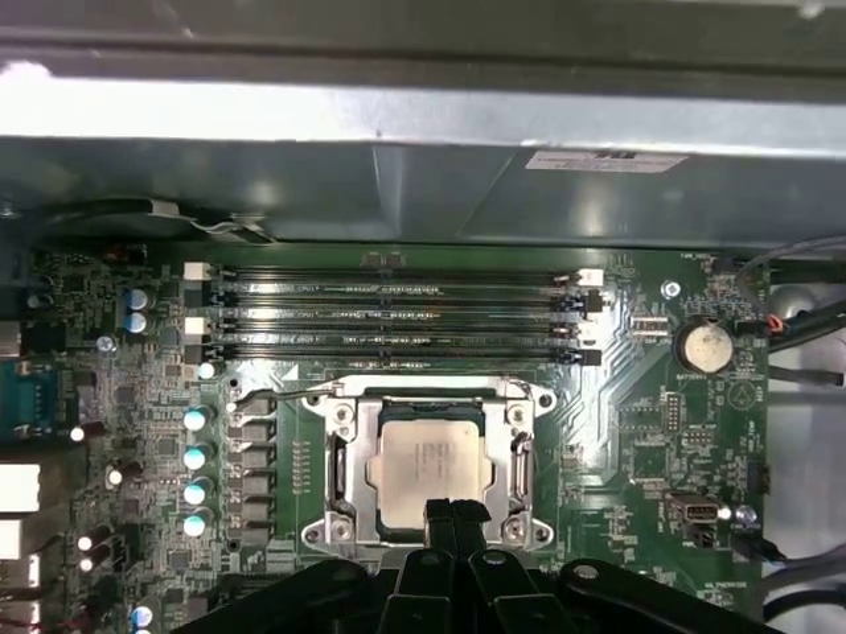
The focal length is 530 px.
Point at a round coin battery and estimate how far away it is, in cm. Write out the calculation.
Position in the image: (702, 348)
Endpoints: (683, 326), (724, 367)
Size in pixels = √((724 - 683)² + (367 - 326)²) = 58 px
Physical size ≈ 2.3 cm
Depth = focal length × physical size / size in pixels = 530 × 2.3 / 58 = 21.0 cm
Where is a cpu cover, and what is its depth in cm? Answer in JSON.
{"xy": [426, 396], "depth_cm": 21.0}
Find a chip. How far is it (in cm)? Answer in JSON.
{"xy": [431, 455], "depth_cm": 20.5}
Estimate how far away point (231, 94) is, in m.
0.062
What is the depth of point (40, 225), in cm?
15.3
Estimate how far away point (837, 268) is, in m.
0.235
